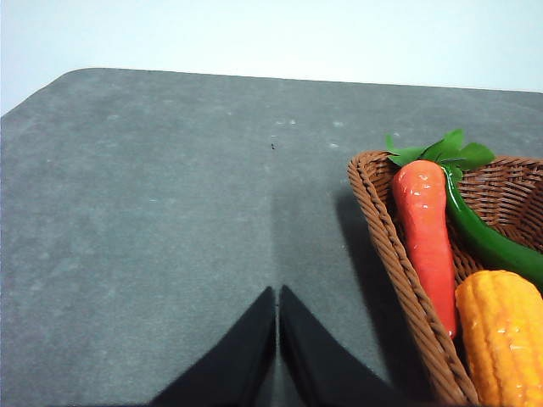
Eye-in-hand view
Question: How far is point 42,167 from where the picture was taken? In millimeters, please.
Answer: Approximately 403 millimeters.

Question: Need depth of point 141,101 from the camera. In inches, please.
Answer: Approximately 22.8 inches.

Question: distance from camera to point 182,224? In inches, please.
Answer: Approximately 13.4 inches.

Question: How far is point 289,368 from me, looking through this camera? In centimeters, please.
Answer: Depth: 9.6 centimeters.

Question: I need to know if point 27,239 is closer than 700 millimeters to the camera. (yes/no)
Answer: Yes.

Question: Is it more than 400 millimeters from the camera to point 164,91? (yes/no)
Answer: Yes.

